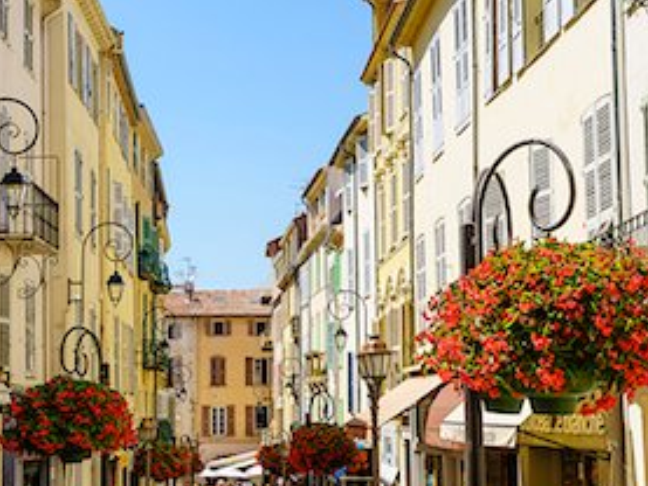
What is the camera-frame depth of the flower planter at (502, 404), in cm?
953.9
